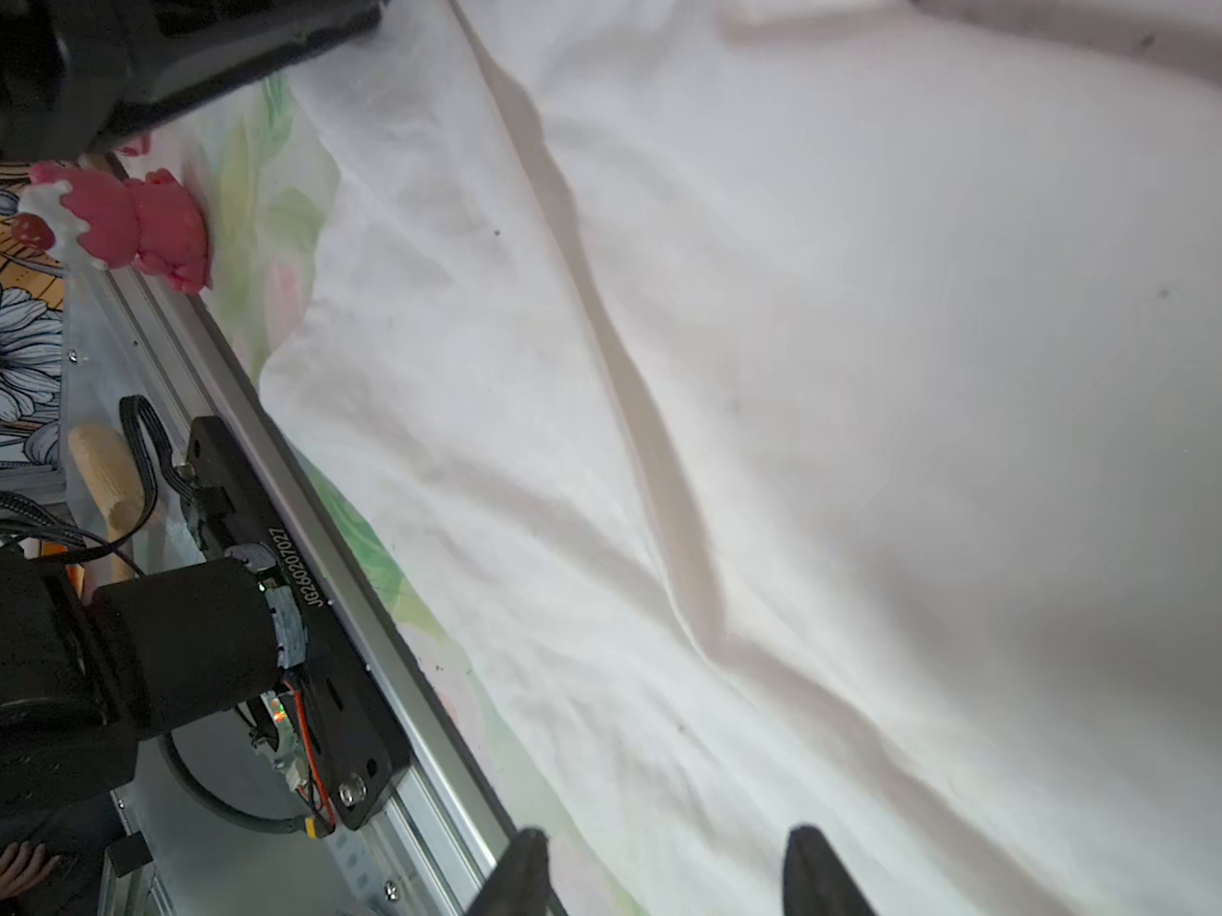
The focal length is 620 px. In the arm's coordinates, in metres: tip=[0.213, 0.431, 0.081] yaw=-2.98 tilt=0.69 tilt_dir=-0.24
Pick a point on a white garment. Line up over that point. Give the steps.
White garment: pixel (947, 402)
Spot straight below the gripper: (827, 683)
Error right in the picture ≈ 0.021 m
Error up in the picture ≈ 0.061 m
Picture right, in the arm's axes = (cos(yaw), sin(yaw)) = (cos(-2.98), sin(-2.98)) = (-0.987, -0.161)
Picture up, in the arm's axes = (-sin(yaw), cos(yaw)) = (0.161, -0.987)
Move = error right * picture right + error up * picture up = 0.021 * (-0.987, -0.161) + 0.061 * (0.161, -0.987) = (-0.011, -0.064) m
New position = tip + move = (0.213, 0.431) + (-0.011, -0.064) = (0.202, 0.367) m
Length of the move = sqrt((-0.011)^2 + (-0.064)^2) = 0.065 m
Lined up already (within 0.02 m)? 0.065 >= 0.02, so no
